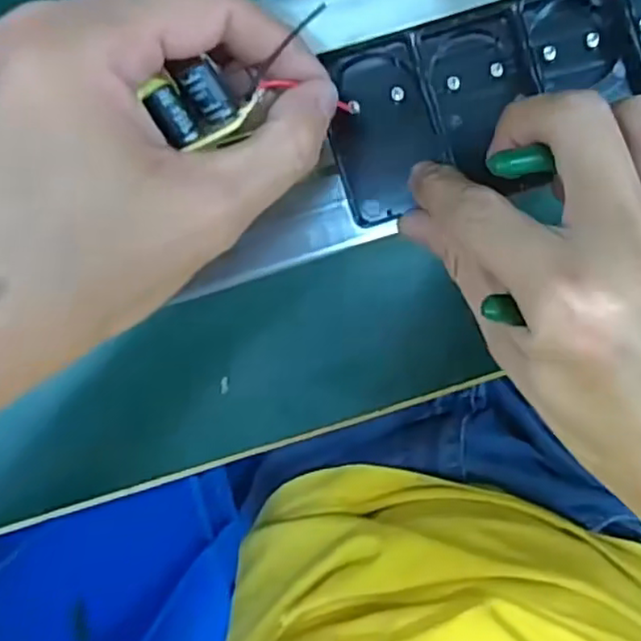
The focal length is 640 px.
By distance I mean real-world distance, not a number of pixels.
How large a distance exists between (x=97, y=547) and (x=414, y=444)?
26.2cm

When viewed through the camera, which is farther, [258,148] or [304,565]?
[304,565]

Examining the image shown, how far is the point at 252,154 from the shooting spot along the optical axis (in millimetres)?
193

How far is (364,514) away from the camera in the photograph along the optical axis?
0.449 metres

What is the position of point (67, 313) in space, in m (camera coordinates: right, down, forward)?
(-0.060, -0.005, 0.178)

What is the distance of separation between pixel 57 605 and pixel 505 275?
440mm

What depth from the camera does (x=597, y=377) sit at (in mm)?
179

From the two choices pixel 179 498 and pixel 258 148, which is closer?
pixel 258 148

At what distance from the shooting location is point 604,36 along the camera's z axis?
0.229 m

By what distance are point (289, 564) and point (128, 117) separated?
35.1 cm

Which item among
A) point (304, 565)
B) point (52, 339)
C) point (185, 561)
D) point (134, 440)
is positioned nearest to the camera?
point (52, 339)

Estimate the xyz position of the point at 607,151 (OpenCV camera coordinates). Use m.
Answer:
(0.085, -0.049, 0.169)

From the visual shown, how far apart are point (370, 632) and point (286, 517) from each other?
10.7 cm

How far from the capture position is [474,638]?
358 mm

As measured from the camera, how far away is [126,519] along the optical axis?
0.611 metres

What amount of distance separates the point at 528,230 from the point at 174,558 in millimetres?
564

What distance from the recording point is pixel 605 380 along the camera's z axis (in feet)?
0.585

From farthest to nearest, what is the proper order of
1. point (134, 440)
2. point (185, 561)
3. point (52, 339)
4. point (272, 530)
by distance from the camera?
point (185, 561), point (272, 530), point (134, 440), point (52, 339)

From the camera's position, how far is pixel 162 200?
17.9 cm

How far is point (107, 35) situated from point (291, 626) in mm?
361

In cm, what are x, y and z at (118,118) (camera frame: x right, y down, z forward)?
(-5.1, -5.5, 17.2)

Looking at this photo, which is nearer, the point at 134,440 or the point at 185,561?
the point at 134,440

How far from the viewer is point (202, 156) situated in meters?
0.186
